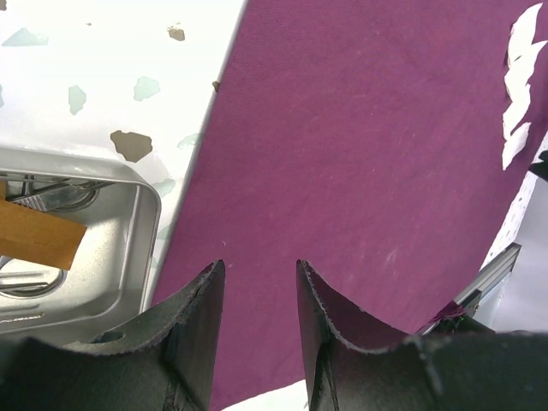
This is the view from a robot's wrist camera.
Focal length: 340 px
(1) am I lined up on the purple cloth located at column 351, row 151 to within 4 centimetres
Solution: no
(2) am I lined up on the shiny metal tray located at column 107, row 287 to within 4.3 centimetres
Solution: no
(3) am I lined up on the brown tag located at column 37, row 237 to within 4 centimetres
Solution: no
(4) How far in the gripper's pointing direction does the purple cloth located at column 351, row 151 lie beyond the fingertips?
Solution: approx. 126 millimetres
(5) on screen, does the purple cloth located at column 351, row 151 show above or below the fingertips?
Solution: above
